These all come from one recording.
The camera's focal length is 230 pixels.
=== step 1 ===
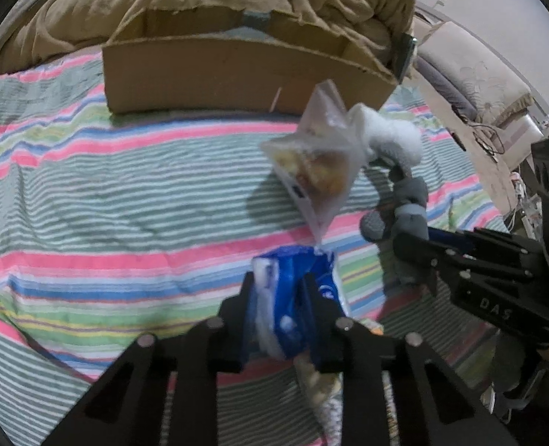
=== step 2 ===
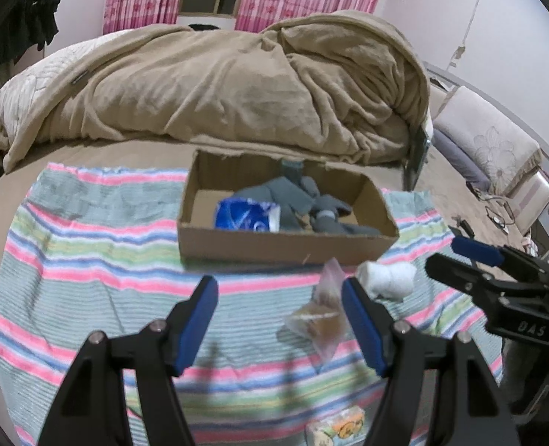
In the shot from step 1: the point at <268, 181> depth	14.9 cm
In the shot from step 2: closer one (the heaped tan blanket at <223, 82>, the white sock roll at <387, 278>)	the white sock roll
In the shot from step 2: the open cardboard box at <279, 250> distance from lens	23.8 cm
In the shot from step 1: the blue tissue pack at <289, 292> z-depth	10.5 cm
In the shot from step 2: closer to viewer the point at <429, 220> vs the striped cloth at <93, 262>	the striped cloth at <93, 262>
